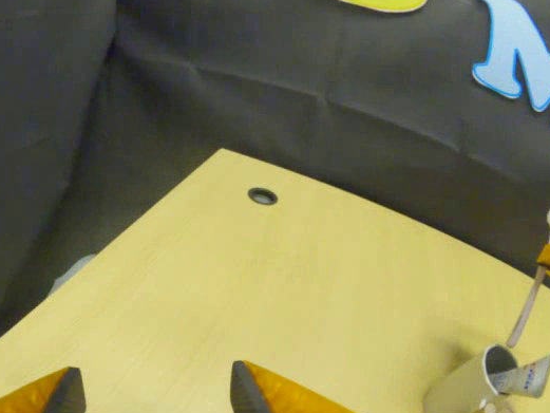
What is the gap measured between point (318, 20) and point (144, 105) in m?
0.563

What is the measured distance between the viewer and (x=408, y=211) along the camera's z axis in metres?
0.817

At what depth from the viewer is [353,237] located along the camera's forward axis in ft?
2.101

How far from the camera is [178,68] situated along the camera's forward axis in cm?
81.7

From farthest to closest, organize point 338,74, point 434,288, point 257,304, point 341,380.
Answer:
point 338,74 → point 434,288 → point 257,304 → point 341,380

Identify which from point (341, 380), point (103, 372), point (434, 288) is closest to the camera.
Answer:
point (103, 372)

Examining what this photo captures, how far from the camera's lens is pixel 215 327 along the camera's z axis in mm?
379

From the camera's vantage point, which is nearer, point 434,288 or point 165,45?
point 434,288

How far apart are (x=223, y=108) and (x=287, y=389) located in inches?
32.49

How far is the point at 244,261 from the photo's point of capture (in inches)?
19.61

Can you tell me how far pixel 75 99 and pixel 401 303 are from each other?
92.2 centimetres

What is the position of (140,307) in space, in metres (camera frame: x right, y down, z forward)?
(-0.158, 0.141, 0.369)

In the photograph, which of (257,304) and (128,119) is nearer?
(257,304)

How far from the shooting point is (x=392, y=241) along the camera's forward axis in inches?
26.39

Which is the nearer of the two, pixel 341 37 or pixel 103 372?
pixel 103 372

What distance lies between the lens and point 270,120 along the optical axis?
0.828 meters

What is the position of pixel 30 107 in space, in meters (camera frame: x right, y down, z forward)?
(-0.558, -0.294, 0.622)

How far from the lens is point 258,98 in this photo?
31.88 inches

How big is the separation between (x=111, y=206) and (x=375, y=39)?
990 millimetres

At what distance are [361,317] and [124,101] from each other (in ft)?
2.963

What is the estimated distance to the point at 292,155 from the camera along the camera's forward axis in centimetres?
85.1

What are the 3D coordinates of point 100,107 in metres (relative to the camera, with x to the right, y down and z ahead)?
(-0.489, -0.349, 0.865)

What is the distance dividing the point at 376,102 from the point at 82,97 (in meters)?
0.758
